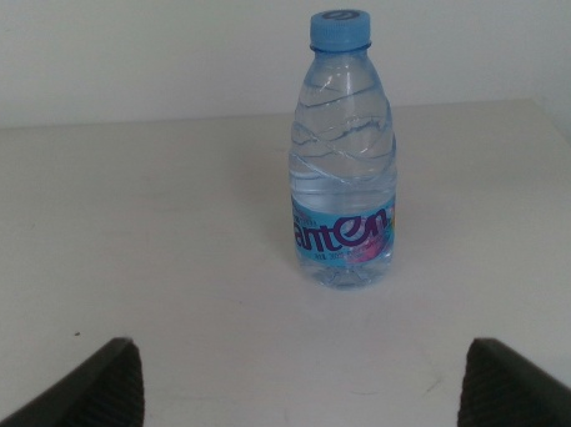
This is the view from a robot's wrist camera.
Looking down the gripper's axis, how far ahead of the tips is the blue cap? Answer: Approx. 19.7 cm.
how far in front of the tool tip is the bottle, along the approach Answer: Approx. 20.3 cm.
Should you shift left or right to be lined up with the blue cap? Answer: Right.
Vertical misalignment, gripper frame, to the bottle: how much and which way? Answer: 1.2 cm up.
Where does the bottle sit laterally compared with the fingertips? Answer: 3.0 cm right.
